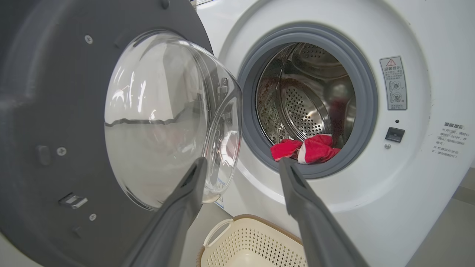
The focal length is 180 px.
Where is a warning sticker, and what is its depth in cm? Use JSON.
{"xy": [391, 64], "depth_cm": 26.1}
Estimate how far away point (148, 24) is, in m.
0.232
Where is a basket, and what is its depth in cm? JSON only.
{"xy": [253, 244], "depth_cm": 58.5}
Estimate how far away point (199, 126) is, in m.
0.300
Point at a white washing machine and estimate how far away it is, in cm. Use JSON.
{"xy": [386, 183], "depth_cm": 31.1}
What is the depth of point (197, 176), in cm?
9.4
